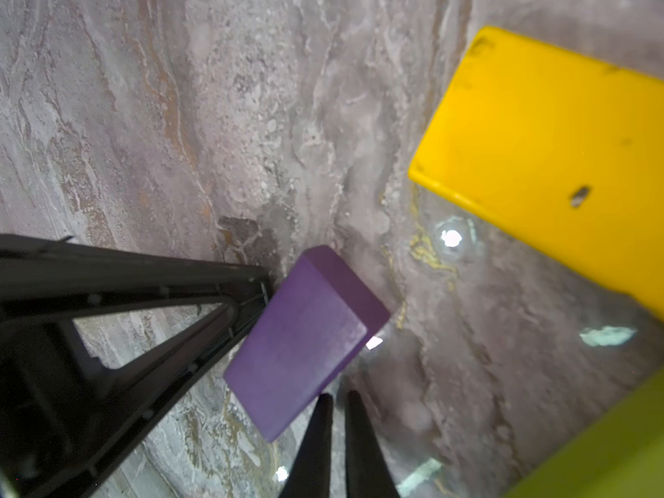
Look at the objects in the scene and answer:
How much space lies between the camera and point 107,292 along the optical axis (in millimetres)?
74

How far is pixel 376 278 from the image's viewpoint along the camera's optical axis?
0.09 meters

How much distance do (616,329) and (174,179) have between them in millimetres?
155

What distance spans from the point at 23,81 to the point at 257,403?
0.840 feet

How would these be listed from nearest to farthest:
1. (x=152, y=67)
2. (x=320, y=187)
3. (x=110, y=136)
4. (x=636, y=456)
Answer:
1. (x=636, y=456)
2. (x=320, y=187)
3. (x=152, y=67)
4. (x=110, y=136)

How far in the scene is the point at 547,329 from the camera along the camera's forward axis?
68 mm

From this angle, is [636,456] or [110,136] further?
[110,136]

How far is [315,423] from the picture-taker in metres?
0.08

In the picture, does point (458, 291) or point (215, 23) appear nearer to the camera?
point (458, 291)

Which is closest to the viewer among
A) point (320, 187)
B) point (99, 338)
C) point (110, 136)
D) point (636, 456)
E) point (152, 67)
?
point (636, 456)

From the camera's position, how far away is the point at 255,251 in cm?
11.1

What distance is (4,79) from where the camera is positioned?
0.21 meters

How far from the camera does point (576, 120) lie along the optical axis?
0.05 m

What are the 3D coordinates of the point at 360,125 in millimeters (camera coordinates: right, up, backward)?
(9, 33, -83)

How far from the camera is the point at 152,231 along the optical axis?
14.4 cm

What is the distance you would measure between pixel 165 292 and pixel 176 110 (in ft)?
0.26

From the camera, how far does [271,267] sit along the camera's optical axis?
0.354 feet

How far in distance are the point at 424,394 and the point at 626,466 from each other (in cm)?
4.2

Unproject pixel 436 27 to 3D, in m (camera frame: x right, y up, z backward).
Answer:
(0.026, 0.051, -0.070)

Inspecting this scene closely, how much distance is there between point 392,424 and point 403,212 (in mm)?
63

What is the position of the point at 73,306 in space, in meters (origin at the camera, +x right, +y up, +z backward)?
(-0.062, -0.013, -0.069)

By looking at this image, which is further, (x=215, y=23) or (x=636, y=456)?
(x=215, y=23)

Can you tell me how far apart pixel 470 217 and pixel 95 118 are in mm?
191
